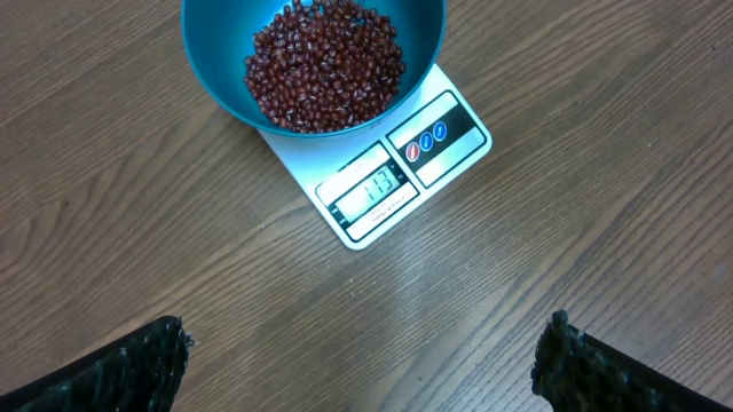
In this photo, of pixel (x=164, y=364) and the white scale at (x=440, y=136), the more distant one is the white scale at (x=440, y=136).
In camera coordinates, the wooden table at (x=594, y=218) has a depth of 317 mm.
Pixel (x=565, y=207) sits 318 mm from the camera.
